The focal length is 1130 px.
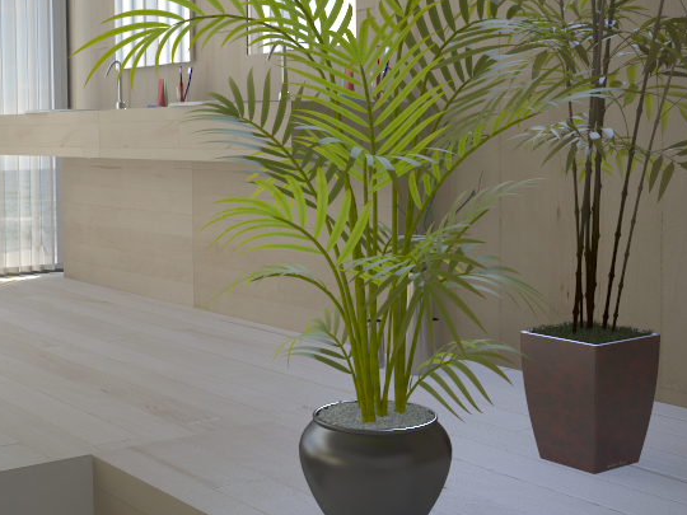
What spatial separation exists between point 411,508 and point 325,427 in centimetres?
19

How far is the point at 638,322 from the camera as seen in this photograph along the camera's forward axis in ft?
9.67

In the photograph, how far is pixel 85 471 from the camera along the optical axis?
241 cm

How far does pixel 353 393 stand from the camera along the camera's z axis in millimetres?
2991

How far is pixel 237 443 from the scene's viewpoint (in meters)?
2.51

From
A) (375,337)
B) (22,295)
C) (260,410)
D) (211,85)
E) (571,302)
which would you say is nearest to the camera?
(375,337)

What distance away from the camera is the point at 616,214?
297 cm

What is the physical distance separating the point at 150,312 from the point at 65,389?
4.28 ft

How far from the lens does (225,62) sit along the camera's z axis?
436cm

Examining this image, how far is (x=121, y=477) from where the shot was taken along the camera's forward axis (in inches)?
91.1

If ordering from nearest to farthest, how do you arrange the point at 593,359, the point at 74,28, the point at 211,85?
the point at 593,359 < the point at 211,85 < the point at 74,28

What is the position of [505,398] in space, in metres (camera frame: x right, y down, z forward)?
(0.41, 0.36, 2.94)

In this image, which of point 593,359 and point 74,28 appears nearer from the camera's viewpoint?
point 593,359

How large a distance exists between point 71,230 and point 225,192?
4.48 feet

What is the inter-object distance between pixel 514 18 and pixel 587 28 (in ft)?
2.93

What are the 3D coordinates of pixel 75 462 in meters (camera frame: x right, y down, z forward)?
(-0.57, 0.43, 2.39)

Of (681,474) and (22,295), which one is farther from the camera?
(22,295)

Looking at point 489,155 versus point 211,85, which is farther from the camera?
point 211,85

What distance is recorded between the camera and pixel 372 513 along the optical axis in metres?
1.84

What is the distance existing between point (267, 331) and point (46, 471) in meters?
1.61

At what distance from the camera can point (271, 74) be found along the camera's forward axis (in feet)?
13.5

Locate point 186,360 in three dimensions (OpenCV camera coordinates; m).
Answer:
(-0.48, 0.31, 3.41)

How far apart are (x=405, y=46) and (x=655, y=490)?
1.78 metres
